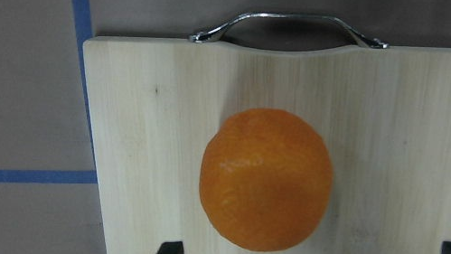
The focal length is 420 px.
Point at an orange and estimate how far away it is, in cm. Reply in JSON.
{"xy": [267, 166], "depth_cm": 20.3}
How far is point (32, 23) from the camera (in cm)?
26.3
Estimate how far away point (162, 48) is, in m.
0.254
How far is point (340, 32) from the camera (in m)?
0.255
